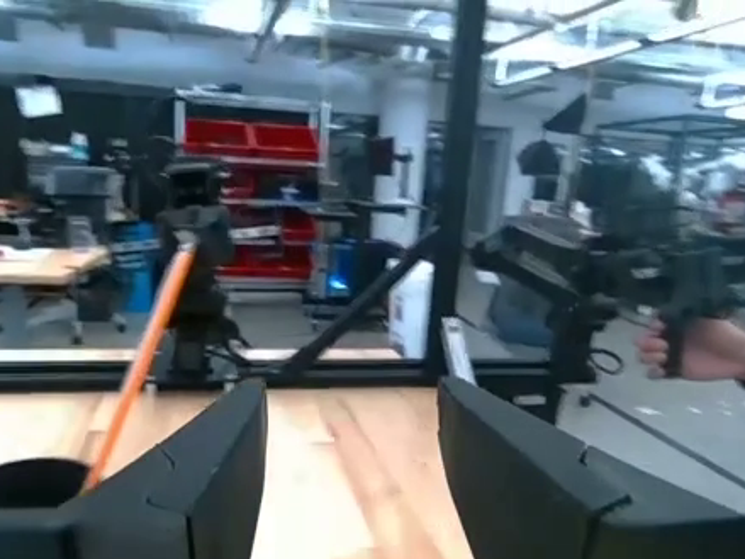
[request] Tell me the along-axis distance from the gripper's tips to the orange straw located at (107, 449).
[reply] 16.0 centimetres.
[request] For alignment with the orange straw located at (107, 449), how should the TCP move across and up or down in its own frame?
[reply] The in-plane displacement from the gripper axis to the orange straw located at (107, 449) amounts to 12.0 centimetres to the left and 11.8 centimetres down.
